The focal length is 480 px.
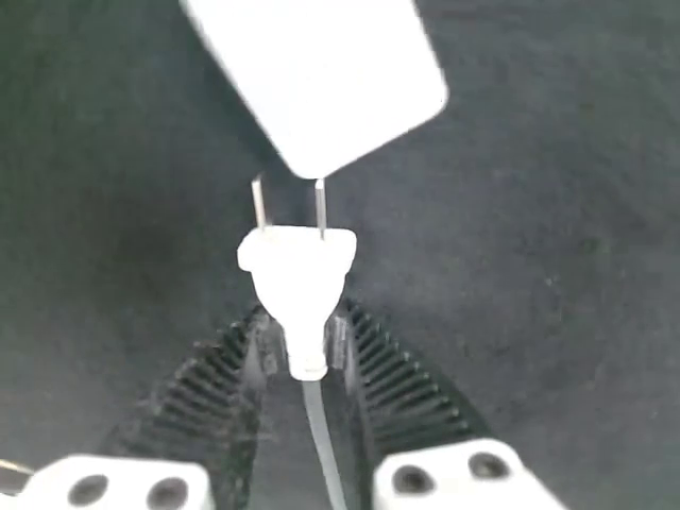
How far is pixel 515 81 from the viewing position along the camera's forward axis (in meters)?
0.10

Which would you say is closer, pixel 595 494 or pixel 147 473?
pixel 147 473

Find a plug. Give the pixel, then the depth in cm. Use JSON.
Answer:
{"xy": [298, 271], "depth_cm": 10.8}

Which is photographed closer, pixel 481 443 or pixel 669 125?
pixel 481 443

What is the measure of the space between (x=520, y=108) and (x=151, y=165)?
0.275ft

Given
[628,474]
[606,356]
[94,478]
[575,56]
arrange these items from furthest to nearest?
[628,474] > [606,356] > [575,56] > [94,478]

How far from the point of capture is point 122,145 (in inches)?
4.38

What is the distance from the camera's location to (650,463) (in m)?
0.15

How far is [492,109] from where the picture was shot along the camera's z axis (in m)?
0.10

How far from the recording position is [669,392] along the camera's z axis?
0.14 meters

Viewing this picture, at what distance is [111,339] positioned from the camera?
138 mm

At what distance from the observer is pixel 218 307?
13.1 cm

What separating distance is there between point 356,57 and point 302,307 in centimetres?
5.6

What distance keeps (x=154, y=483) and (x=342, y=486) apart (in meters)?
0.11

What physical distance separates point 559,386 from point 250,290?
9.2 centimetres

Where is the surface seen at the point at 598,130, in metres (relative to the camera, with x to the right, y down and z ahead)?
(0.057, -0.026, 0.105)

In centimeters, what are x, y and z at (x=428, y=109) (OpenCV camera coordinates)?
(1.7, -2.5, 8.8)

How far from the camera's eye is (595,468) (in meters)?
0.15

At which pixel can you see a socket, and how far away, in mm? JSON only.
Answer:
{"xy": [320, 75], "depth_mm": 85}
